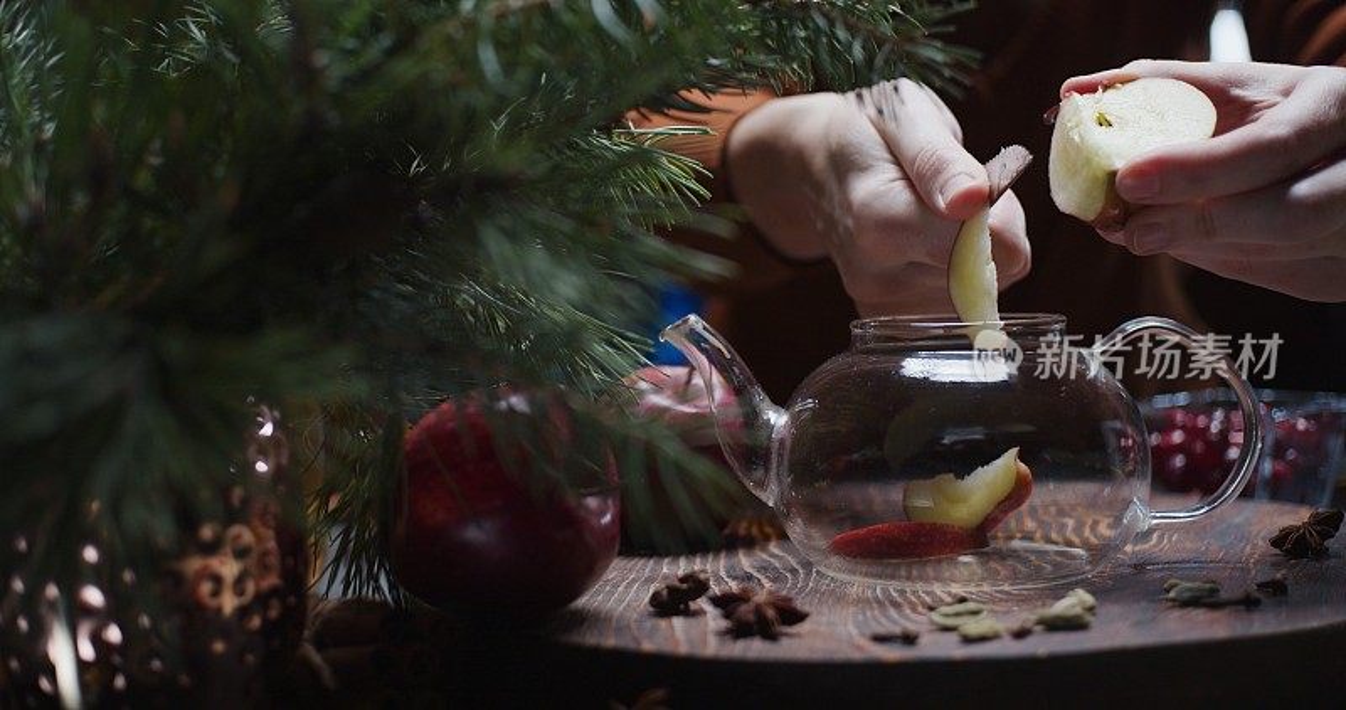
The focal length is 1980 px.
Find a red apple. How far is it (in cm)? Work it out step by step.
Pixel: (495, 517)
Opposite edges: (406, 446), (584, 591)
Span in the image = √((584 - 406)² + (591 - 446)²) = 230 px
Actual span ≈ 7.2 cm
Depth = focal length × actual span / span in the image = 1980 × 7.2 / 230 = 62.0 cm
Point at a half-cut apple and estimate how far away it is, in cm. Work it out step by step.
Pixel: (1118, 140)
Opposite edges: (1052, 194), (1190, 84)
Span in the image = √((1190 - 1052)² + (194 - 84)²) = 176 px
Actual span ≈ 6.9 cm
Depth = focal length × actual span / span in the image = 1980 × 6.9 / 176 = 77.6 cm
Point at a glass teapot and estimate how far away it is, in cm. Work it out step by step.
Pixel: (954, 451)
Opposite edges: (722, 436), (1257, 461)
Span in the image = √((1257 - 722)² + (461 - 436)²) = 536 px
Actual span ≈ 19.2 cm
Depth = focal length × actual span / span in the image = 1980 × 19.2 / 536 = 70.9 cm
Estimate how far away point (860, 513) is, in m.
0.70
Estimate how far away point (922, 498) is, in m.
0.70
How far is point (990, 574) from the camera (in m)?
0.69
